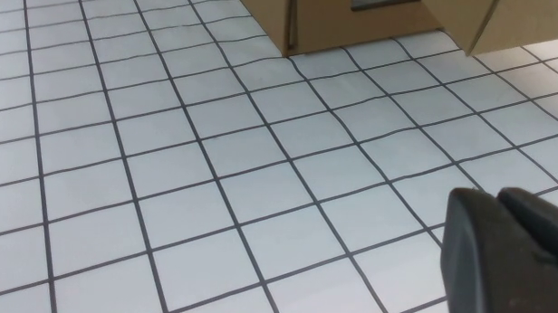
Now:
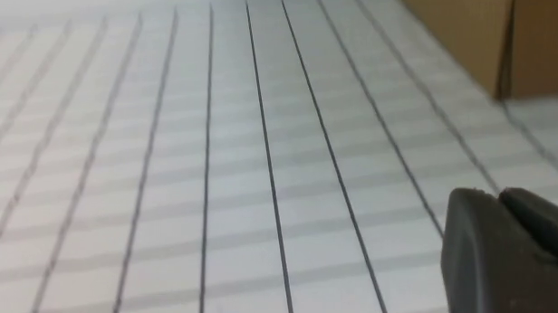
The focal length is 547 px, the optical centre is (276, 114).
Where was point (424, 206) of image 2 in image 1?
[210, 172]
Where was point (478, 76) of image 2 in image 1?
[269, 29]
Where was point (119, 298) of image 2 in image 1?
out of view
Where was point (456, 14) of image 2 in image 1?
out of view
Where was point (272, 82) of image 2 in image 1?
[46, 39]
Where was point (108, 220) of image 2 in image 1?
out of view
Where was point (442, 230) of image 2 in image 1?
[227, 196]
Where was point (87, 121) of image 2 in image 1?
out of view
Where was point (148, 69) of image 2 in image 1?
out of view
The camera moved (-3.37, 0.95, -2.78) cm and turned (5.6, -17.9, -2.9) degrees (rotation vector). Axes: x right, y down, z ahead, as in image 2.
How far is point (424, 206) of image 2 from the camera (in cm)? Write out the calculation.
Same point in image 1: (210, 172)
Lens distortion: small
Corrected for the turn = (210, 172) rotated by (-5.6, 17.9, 2.9) degrees = (379, 229)
Parallax in x = 379 - 424 = -45 px
Pixels from centre = 379 - 276 = 103 px
Depth = (focal length × move right - pixels from centre × move ahead) / parallax = (547 × (-3.37) - 103 × (-2.78)) / (-45) = (-1843.39 - (-286.34)) / (-45) = -1557.05 / (-45) = 34.6 cm
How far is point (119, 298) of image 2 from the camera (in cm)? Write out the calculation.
Same point in image 1: out of view, so can't triangulate
Depth ≈ 31.4 cm
